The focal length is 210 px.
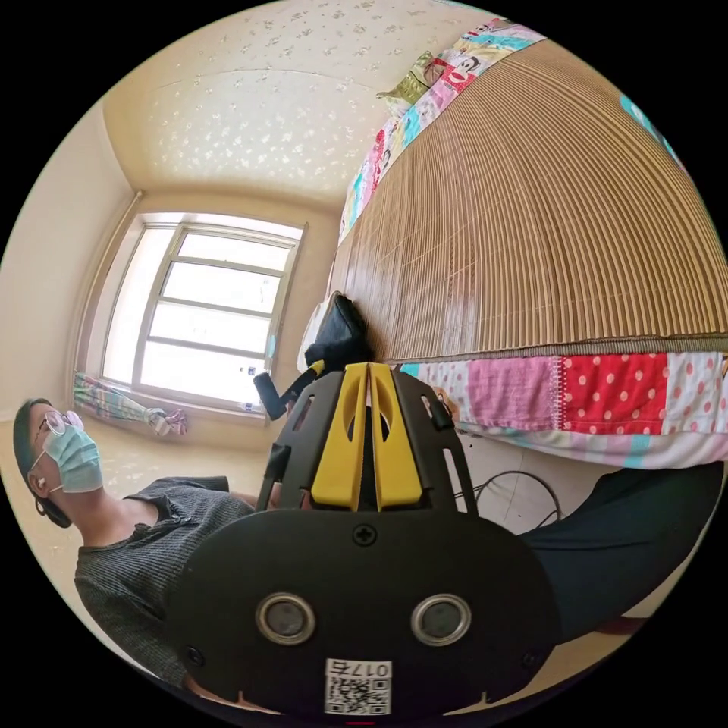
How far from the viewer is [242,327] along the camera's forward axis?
1.84 metres

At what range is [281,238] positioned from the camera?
190.9cm

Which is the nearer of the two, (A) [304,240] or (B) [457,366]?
(B) [457,366]

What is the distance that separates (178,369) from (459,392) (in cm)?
235.4

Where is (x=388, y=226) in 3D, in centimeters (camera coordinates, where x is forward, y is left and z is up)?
(62.9, -8.2, 50.2)

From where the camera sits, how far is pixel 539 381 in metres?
0.19

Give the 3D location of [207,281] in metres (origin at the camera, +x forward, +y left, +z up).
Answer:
(1.694, 1.613, 0.919)

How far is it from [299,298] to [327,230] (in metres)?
0.79

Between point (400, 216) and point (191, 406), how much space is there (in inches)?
82.28

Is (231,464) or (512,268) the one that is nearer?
(512,268)

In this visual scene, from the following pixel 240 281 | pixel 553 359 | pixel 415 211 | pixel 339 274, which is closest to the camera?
pixel 553 359

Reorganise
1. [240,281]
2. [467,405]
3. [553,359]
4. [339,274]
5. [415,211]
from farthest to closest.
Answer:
[240,281] → [339,274] → [415,211] → [467,405] → [553,359]

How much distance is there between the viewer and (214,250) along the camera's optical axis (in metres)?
1.71

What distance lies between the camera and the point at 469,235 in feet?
1.00

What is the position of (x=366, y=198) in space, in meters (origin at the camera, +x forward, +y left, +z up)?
(0.958, -0.009, 0.977)

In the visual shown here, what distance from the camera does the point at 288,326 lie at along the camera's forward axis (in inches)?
72.30

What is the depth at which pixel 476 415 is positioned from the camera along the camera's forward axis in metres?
0.28

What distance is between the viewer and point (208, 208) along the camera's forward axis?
1.43m

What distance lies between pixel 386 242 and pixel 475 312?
492 millimetres

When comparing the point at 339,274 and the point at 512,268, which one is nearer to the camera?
the point at 512,268

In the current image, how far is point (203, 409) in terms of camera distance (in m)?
1.57

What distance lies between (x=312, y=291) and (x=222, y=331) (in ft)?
3.18

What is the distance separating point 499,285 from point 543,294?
2.88 inches
